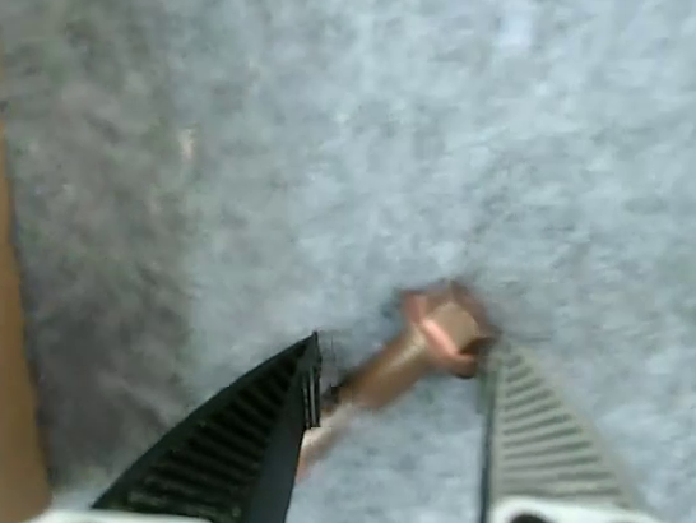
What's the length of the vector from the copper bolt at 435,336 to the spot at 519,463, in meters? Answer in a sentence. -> In the real scene, the copper bolt at 435,336 and the spot at 519,463 are separated by 0.032m, point to point.
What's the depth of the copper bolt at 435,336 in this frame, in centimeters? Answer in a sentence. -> From the lens, the copper bolt at 435,336 is about 11.3cm away.
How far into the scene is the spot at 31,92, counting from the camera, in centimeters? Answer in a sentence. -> The estimated depth of the spot at 31,92 from the camera is 10.3cm.
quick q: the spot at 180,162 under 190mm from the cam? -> Yes.
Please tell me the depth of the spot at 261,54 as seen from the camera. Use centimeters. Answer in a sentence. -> The distance between the lens and the spot at 261,54 is 9.9cm.
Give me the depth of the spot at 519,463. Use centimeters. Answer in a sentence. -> Relative to the camera, the spot at 519,463 sits at a depth of 8.7cm.
